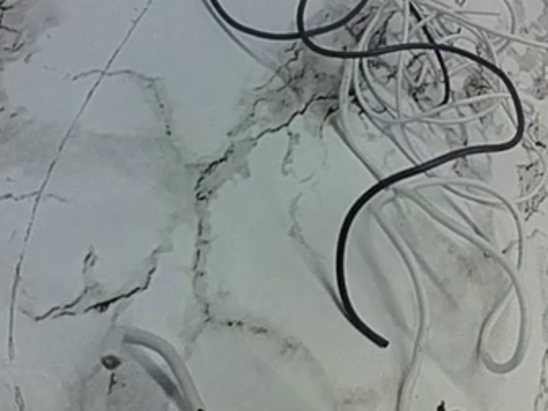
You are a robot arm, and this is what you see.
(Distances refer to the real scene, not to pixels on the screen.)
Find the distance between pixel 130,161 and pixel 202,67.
4 cm

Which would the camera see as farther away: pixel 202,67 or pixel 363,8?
pixel 363,8

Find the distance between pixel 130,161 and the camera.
13 cm

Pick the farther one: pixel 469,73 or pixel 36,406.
pixel 469,73

